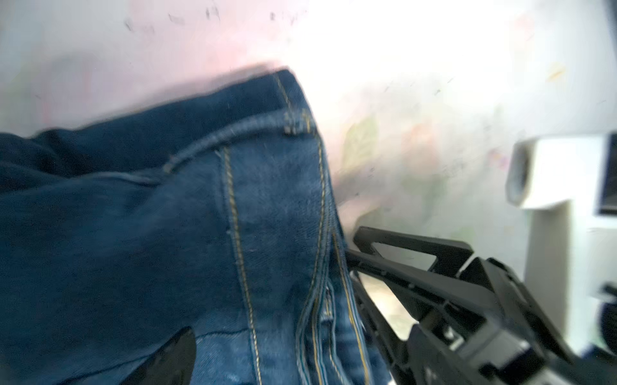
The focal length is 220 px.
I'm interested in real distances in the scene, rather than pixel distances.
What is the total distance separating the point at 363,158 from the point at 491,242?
168mm

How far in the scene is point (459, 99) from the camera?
8.36 inches

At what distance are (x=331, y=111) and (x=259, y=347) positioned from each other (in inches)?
6.88

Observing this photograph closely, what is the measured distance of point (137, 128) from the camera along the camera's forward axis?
142 millimetres

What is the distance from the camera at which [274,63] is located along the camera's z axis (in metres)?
0.167

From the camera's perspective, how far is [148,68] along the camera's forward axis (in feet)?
0.480

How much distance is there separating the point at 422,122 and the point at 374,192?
0.080 metres

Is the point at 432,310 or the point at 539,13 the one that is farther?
the point at 539,13

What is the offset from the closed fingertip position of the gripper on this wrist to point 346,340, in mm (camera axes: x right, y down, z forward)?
(32, 35, 56)

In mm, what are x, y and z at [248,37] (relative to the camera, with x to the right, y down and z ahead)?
(-39, -119, 162)

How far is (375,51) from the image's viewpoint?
0.616ft

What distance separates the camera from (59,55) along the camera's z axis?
0.442ft

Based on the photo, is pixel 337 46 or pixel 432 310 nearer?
pixel 432 310

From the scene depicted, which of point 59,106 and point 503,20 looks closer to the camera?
point 59,106

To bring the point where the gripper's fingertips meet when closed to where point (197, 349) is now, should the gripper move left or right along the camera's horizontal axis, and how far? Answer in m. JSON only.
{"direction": "left", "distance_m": 0.068}

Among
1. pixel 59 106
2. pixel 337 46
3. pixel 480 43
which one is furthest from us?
pixel 480 43

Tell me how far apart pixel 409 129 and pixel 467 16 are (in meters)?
0.125

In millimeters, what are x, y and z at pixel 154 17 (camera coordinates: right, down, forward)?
(-99, -121, 147)

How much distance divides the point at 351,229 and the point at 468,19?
227 millimetres

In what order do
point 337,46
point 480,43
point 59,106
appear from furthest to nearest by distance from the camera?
point 480,43 > point 337,46 > point 59,106

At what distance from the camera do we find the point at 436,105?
206 millimetres

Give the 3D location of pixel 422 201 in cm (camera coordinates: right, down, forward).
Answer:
(11.5, -0.5, 20.4)

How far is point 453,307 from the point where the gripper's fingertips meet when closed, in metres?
0.088

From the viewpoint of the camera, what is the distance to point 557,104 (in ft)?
0.810

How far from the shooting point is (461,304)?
0.114 m

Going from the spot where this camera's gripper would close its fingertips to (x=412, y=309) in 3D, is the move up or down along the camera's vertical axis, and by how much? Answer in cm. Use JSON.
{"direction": "down", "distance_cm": 2.0}

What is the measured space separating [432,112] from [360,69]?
8.1 cm
